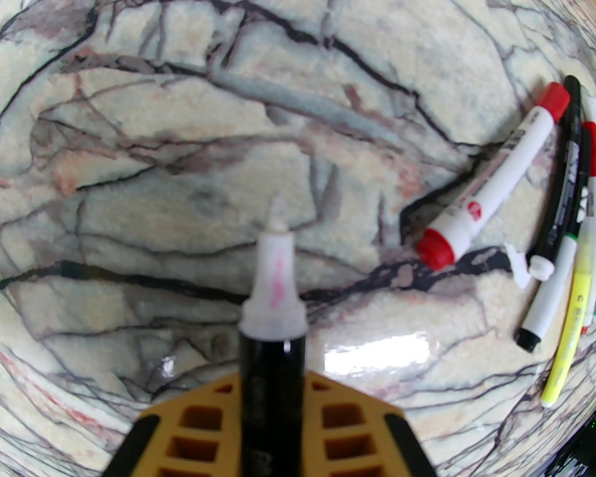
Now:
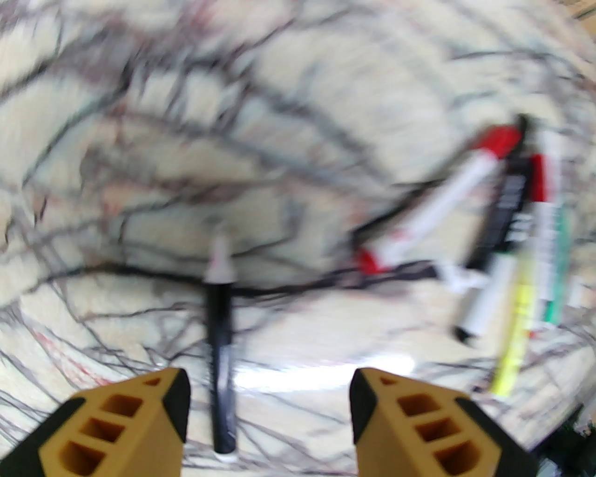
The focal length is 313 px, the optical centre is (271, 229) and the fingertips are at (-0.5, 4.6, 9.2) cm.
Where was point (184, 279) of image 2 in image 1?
[164, 284]
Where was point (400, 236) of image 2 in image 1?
[474, 212]
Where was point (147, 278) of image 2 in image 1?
[113, 284]
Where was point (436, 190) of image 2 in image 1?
[512, 151]
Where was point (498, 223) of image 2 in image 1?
[564, 199]
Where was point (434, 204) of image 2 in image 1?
[509, 170]
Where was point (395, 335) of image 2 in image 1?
[455, 346]
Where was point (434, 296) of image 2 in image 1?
[500, 294]
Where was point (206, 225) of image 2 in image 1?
[194, 203]
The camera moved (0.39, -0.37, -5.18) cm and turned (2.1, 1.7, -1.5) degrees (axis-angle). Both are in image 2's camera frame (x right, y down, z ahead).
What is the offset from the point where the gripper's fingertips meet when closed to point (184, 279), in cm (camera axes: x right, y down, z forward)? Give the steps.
In image 1: (164, 284)
Lens distortion: small
Without the rotation = (164, 284) rotated by (-2.1, -1.7, 1.5) degrees = (151, 294)
Parallax in x = 151 - 184 = -33 px
Pixels from centre = 151 - 271 = -120 px
Depth = (focal length * move right - pixels from centre * move ahead) / parallax = (313 * 0.39 - (-120) * (-5.18)) / (-33) = (122.07 - 621.6) / (-33) = -499.53 / (-33) = 15.1 cm
Right of the camera ~ -4.4 cm
Down from the camera ~ 2.5 cm
Offset = (right, down, depth) - fingertips = (-4.4, 2.5, 15.1) - (-0.5, 4.6, 9.2) = (-3.9, -2.1, 5.9) cm
Between the fingers? no
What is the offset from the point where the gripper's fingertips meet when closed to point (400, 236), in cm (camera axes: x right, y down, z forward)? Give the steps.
In image 1: (474, 212)
Lens distortion: too large to triangulate
Estimated depth ~ 14.6 cm
Right of the camera ~ 6.4 cm
Down from the camera ~ 0.4 cm
Offset = (right, down, depth) - fingertips = (6.4, 0.4, 14.6) - (-0.5, 4.6, 9.2) = (6.9, -4.2, 5.4) cm
Between the fingers? no
